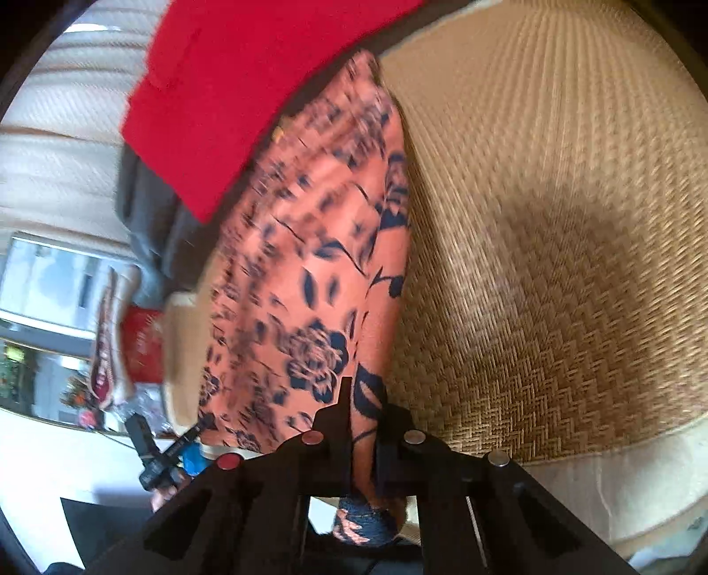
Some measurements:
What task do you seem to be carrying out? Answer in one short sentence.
I seem to be folding or arranging a piece of patterned fabric.
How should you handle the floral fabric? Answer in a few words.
Grip the edge and move it gently.
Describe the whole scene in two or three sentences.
A coral-coloured fabric with a dark floral print lies across a tan woven surface with a pale border, with part of it between my black gripper jaws. A plain bright red piece of material is behind it. In the blurry background there are pale ribbed folds, a window-like bright area and some assorted items.
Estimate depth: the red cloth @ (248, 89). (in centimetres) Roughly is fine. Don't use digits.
Thirty-six centimetres
